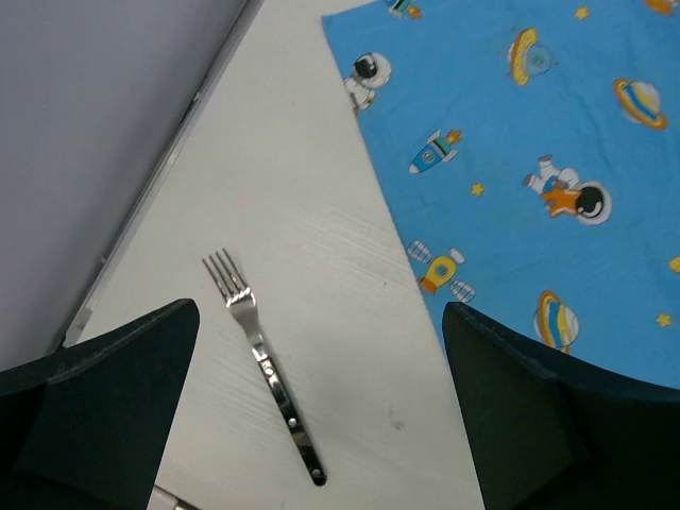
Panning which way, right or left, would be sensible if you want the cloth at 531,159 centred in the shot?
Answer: right
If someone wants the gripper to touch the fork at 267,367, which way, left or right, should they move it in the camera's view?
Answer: left
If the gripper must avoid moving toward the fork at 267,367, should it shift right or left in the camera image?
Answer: right
